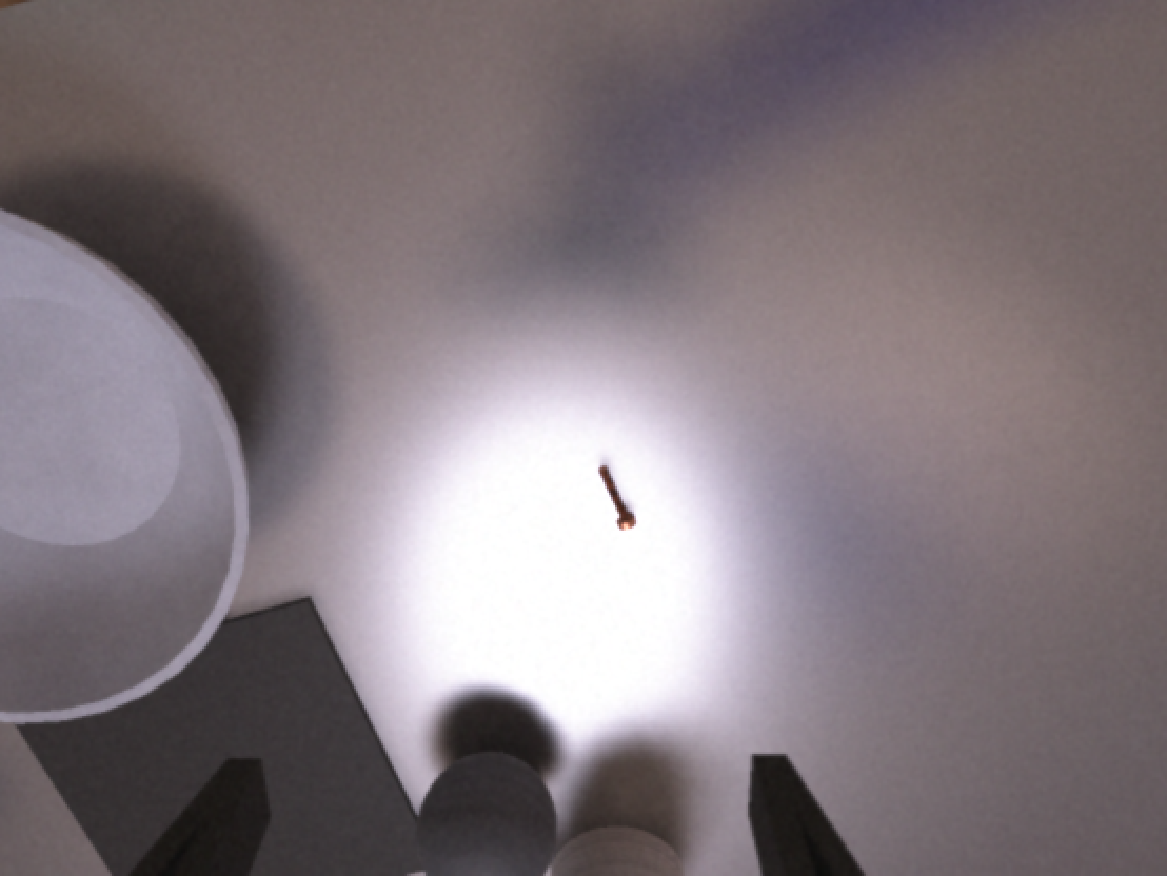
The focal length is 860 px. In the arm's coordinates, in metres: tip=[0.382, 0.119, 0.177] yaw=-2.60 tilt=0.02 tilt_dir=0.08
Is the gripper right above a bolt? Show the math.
Bolt: pixel (624, 516)
Where the gripper would land: (550, 427)
Error right in the picture ≈ 0.019 m
Error up in the picture ≈ -0.024 m
Picture right, in the arm's axes = (cos(yaw), sin(yaw)) = (cos(-2.60), sin(-2.60)) = (-0.857, -0.516)
Picture up, in the arm's axes = (-sin(yaw), cos(yaw)) = (0.516, -0.857)
Move = error right × picture right + error up × picture up = 0.019 × (-0.857, -0.516) + (-0.024) × (0.516, -0.857) = (-0.029, 0.011) m
Goal = tip + move = (0.382, 0.119) + (-0.029, 0.011) = (0.353, 0.130) m
Distance to move = √((-0.029)² + 0.011²) = 0.031 m
Lined up (within 0.02 m)? 0.031 ≥ 0.02, so no
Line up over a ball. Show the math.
Ball: pixel (487, 820)
Where the gripper would land: (550, 427)
Error right in the picture ≈ -0.018 m
Error up in the picture ≈ -0.099 m
Picture right, in the arm's axes = (cos(yaw), sin(yaw)) = (cos(-2.60), sin(-2.60)) = (-0.857, -0.516)
Picture up, in the arm's axes = (-sin(yaw), cos(yaw)) = (0.516, -0.857)
Move = error right × picture right + error up × picture up = -0.018 × (-0.857, -0.516) + (-0.099) × (0.516, -0.857) = (-0.036, 0.094) m
Goal = tip + move = (0.382, 0.119) + (-0.036, 0.094) = (0.346, 0.213) m
Distance to move = √((-0.036)² + 0.094²) = 0.101 m
Lined up already (within 0.02 m)? 0.101 ≥ 0.02, so no
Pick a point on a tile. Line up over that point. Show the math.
Tile: pixel (241, 708)
Where the gripper would land: (550, 427)
Error right in the picture ≈ -0.094 m
Error up in the picture ≈ -0.088 m
Picture right, in the arm's axes = (cos(yaw), sin(yaw)) = (cos(-2.60), sin(-2.60)) = (-0.857, -0.516)
Picture up, in the arm's axes = (-sin(yaw), cos(yaw)) = (0.516, -0.857)
Move = error right × picture right + error up × picture up = -0.094 × (-0.857, -0.516) + (-0.088) × (0.516, -0.857) = (0.035, 0.124) m
Goal = tip + move = (0.382, 0.119) + (0.035, 0.124) = (0.417, 0.243) m
Distance to move = √(0.035² + 0.124²) = 0.129 m
Lined up already (within 0.02 m)? 0.129 ≥ 0.02, so no
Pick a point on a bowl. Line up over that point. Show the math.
Bowl: pixel (47, 474)
Where the gripper would land: (550, 427)
Error right in the picture ≈ -0.134 m
Error up in the picture ≈ -0.012 m
Picture right, in the arm's axes = (cos(yaw), sin(yaw)) = (cos(-2.60), sin(-2.60)) = (-0.857, -0.516)
Picture up, in the arm's axes = (-sin(yaw), cos(yaw)) = (0.516, -0.857)
Move = error right × picture right + error up × picture up = -0.134 × (-0.857, -0.516) + (-0.012) × (0.516, -0.857) = (0.109, 0.079) m
Goal = tip + move = (0.382, 0.119) + (0.109, 0.079) = (0.491, 0.198) m
Distance to move = √(0.109² + 0.079²) = 0.135 m
Lined up already (within 0.02 m)? 0.135 ≥ 0.02, so no
